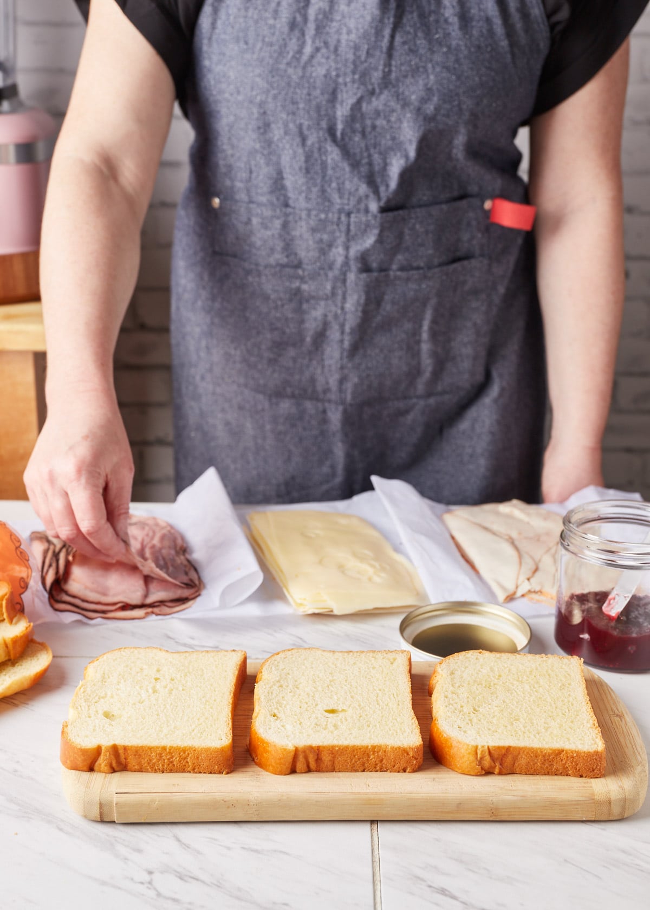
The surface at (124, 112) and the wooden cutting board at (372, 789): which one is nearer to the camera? wooden cutting board at (372, 789)
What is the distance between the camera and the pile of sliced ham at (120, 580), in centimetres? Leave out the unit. 115
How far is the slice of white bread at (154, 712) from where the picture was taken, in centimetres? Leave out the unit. 96
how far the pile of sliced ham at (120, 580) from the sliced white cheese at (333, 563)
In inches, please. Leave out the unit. 7
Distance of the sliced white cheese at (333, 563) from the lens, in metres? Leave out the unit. 1.20
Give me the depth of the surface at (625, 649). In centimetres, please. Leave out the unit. 106
